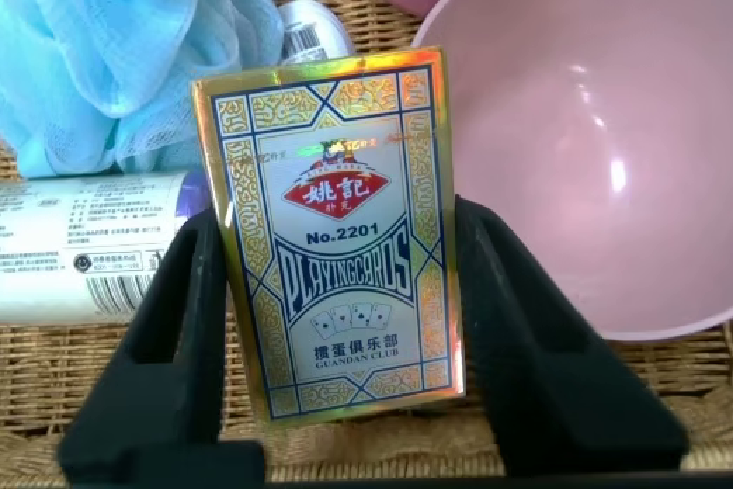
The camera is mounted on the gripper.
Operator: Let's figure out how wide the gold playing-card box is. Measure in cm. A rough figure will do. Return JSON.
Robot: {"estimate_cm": 6}
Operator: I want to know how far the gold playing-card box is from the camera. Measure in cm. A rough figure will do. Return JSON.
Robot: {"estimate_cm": 11}
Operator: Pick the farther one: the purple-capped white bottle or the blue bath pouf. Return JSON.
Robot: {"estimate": "purple-capped white bottle"}
